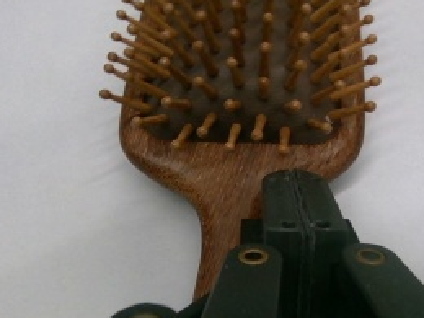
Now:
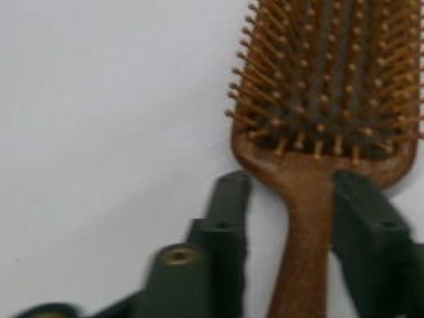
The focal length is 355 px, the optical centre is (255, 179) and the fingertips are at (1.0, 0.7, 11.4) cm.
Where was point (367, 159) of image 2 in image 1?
[301, 143]
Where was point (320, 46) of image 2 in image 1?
out of view
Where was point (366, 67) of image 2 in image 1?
[289, 22]
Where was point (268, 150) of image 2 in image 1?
[167, 143]
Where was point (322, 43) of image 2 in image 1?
out of view
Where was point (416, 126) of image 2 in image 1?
[361, 96]
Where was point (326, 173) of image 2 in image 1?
[249, 168]
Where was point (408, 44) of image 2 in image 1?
out of view
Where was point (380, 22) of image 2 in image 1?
out of view
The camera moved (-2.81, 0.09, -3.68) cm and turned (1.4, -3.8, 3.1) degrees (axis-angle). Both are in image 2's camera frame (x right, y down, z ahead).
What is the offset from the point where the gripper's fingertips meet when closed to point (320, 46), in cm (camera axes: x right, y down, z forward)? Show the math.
In image 1: out of view, so can't triangulate
Depth ≈ 16.3 cm
Right of the camera = (x - centre x) · depth / focal length = (320 - 255) · 16.3 / 355 = 3.0 cm
Down from the camera = (y - centre y) · depth / focal length = (46 - 179) · 16.3 / 355 = -6.1 cm
From the fingertips = (right, down, depth) - fingertips = (3.0, -6.1, 16.3) - (1.0, 0.7, 11.4) = (2.0, -6.8, 4.9) cm
If I closed now, would that point be between the fingertips? no
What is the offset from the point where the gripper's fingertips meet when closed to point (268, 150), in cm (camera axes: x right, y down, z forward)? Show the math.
In image 1: (167, 143)
Lens distortion: small
With the camera's turn undone = (167, 143) rotated by (-1.4, 3.8, -3.1) degrees = (190, 156)
Shift in x = 190 - 268 = -78 px
Pixels from centre = 190 - 255 = -65 px
Depth = (focal length · move right - pixels from centre · move ahead) / shift = (355 · (-2.81) - (-65) · (-3.68)) / (-78) = (-997.55 - 239.2) / (-78) = -1236.75 / (-78) = 15.9 cm
Right of the camera = (x - centre x) · depth / focal length = (268 - 255) · 15.9 / 355 = 0.6 cm
Down from the camera = (y - centre y) · depth / focal length = (150 - 179) · 15.9 / 355 = -1.3 cm
From the fingertips = (right, down, depth) - fingertips = (0.6, -1.3, 15.9) - (1.0, 0.7, 11.4) = (-0.4, -2.0, 4.5) cm
If I closed now, would that point be between the fingertips? no
